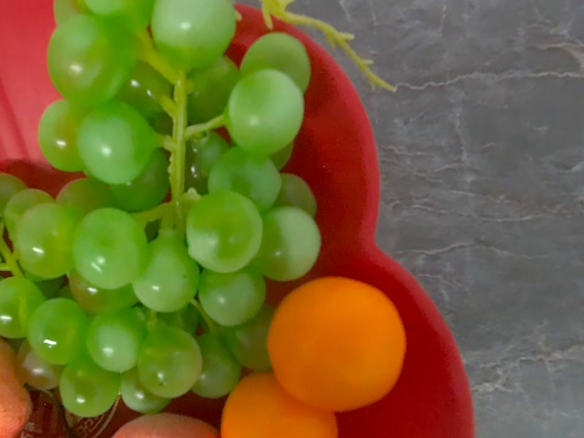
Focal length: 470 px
Q: I want to know how far the spot at pixel (568, 104) is from the camera. I need it in millimeters.
A: It's 200 millimeters away.
Q: Where along the depth axis is the spot at pixel (470, 404), counting from the camera, in millimeters?
A: Estimated at 124 millimeters.
Q: Measure how far the spot at pixel (67, 7) and the spot at pixel (185, 146) are from each other. I need it in millimeters.
A: roughly 42 millimeters
Q: Which one is closer up, the spot at pixel (185, 146) or the spot at pixel (438, 206)?
A: The spot at pixel (185, 146) is in front.
Q: Give the 3D distance separating the spot at pixel (284, 227) and the spot at pixel (144, 408). I need it in millimeters.
A: They're about 68 millimeters apart.
Q: What is the distance between the camera and the spot at pixel (67, 7), in millimeters?
A: The depth is 112 millimeters.
